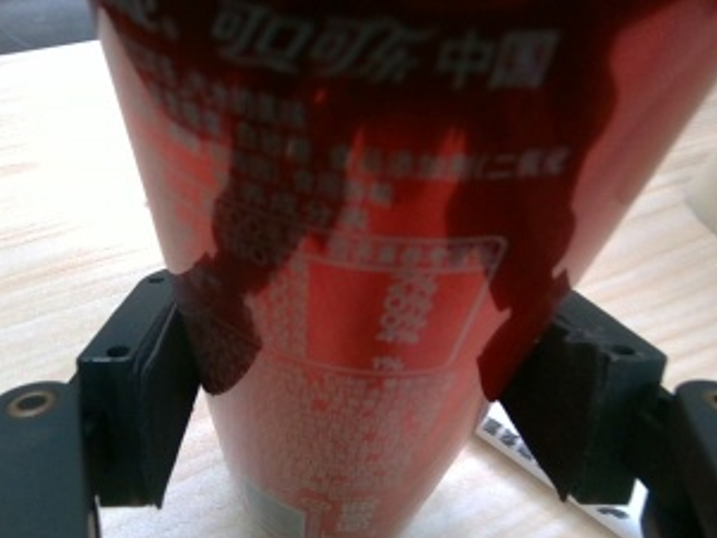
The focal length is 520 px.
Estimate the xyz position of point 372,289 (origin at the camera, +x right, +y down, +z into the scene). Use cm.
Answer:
(0.1, 0.2, 5.2)

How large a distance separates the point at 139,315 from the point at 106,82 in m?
0.239

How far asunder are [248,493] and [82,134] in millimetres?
207

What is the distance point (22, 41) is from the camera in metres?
1.462

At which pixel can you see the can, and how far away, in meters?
[372, 291], 0.052 meters

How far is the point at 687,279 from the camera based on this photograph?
0.715 ft

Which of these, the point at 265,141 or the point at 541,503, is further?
the point at 541,503

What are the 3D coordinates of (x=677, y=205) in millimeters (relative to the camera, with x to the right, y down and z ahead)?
(142, -28, 247)

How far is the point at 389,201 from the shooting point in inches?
1.76

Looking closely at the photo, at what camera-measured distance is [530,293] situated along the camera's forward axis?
0.059 metres

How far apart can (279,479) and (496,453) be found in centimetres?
9.6

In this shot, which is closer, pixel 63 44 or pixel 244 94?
pixel 244 94

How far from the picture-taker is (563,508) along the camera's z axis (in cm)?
15.4

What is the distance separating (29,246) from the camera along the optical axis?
0.627 feet

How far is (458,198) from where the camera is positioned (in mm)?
45

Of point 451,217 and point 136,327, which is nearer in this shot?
point 451,217

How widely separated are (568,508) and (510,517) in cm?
1.7

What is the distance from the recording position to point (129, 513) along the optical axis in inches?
5.42
